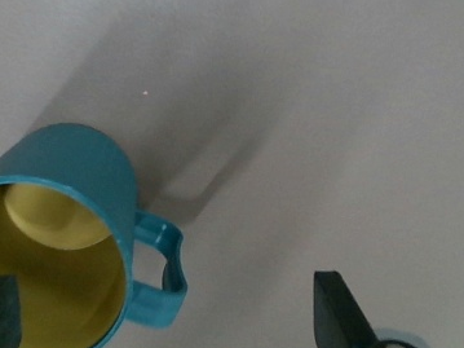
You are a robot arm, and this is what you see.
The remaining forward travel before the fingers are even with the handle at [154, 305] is 2.1 inches.
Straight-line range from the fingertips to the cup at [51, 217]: 5.2 inches.
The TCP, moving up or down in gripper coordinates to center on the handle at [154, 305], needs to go 1.5 inches down.
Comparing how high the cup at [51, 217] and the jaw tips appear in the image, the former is higher.
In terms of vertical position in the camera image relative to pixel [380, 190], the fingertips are further down.
